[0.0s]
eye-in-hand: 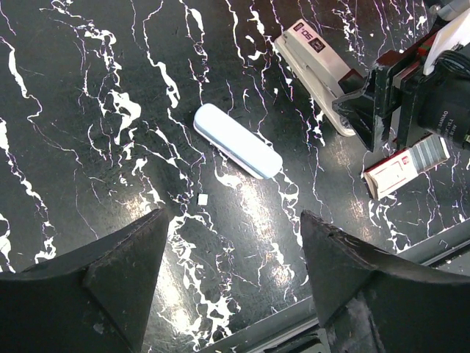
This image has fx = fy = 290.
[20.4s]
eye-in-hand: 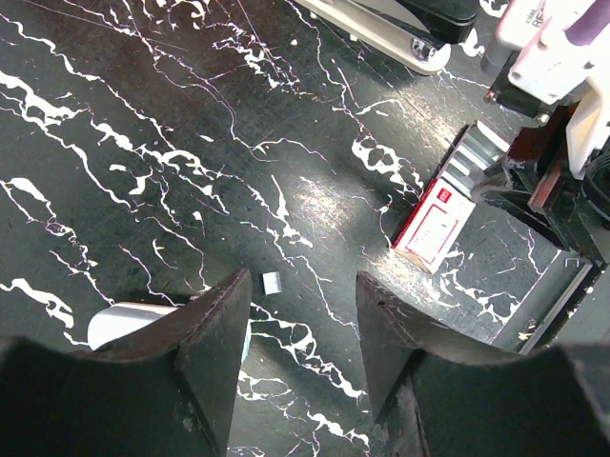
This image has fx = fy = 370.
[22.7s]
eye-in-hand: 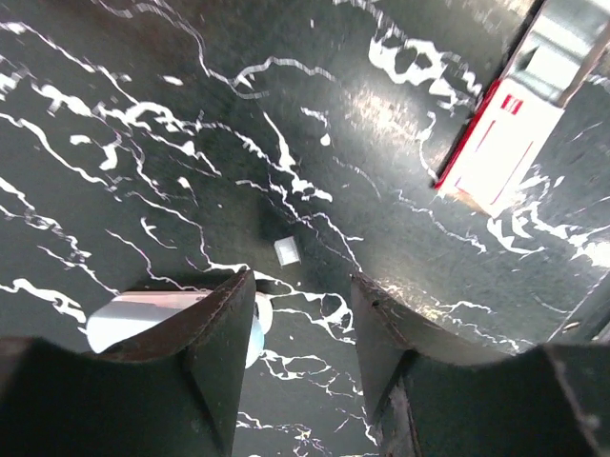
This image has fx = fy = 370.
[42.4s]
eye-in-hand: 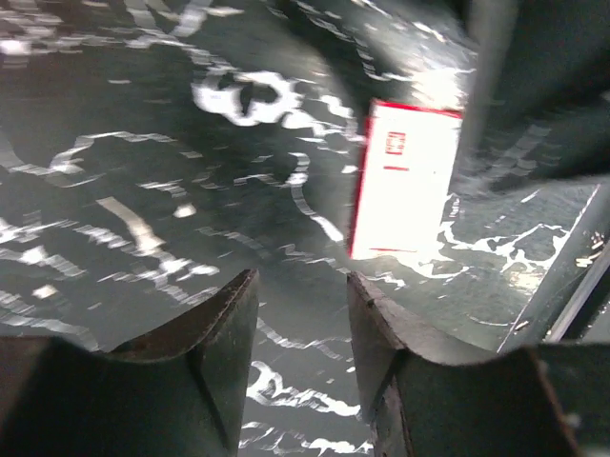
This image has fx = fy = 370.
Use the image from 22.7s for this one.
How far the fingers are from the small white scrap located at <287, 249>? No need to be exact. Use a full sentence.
The separation between the fingertips and the small white scrap located at <287, 249> measures 9cm.
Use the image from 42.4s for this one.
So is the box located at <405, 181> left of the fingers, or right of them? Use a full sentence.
Relative to the gripper, the box located at <405, 181> is on the right.
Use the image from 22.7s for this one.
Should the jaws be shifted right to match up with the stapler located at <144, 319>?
no
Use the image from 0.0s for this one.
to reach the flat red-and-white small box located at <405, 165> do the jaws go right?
yes
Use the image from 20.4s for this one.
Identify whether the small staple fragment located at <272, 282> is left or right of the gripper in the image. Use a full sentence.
Measured against the claw, the small staple fragment located at <272, 282> lies left.
